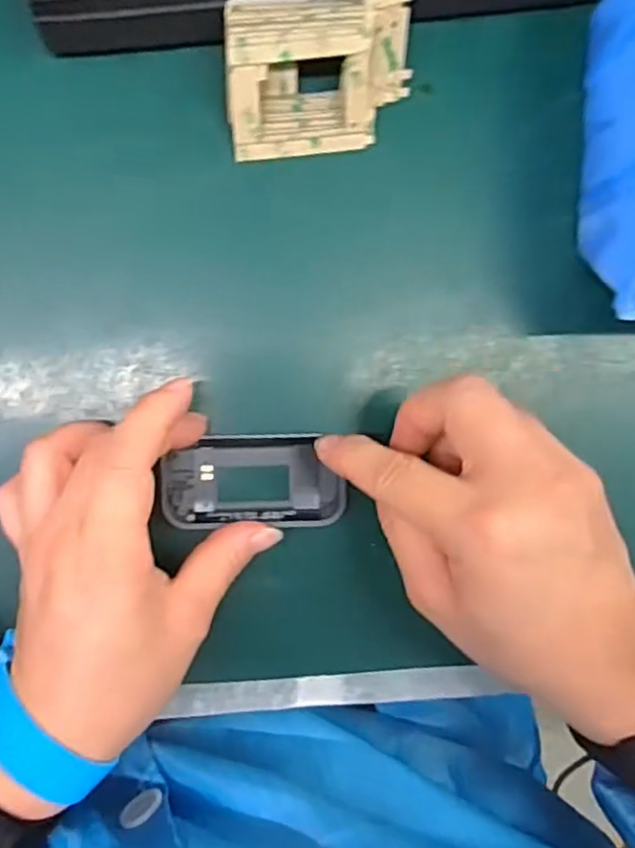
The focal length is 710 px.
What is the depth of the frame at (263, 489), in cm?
29.7
